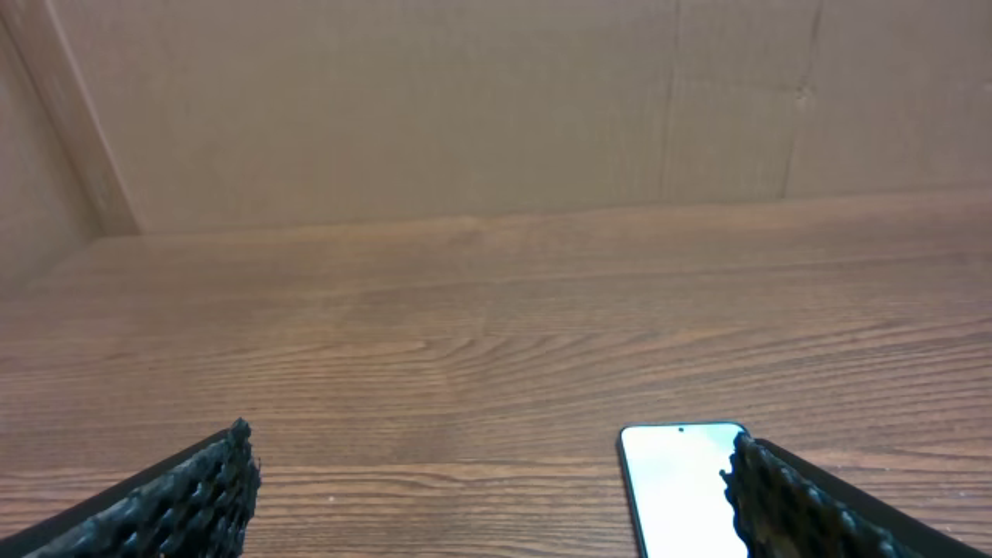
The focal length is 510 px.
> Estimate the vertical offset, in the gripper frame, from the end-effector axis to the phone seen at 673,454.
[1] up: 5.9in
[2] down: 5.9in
2
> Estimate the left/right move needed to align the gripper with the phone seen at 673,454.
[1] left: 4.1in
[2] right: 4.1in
2
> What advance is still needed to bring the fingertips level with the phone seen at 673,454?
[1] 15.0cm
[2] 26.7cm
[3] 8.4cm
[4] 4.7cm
1
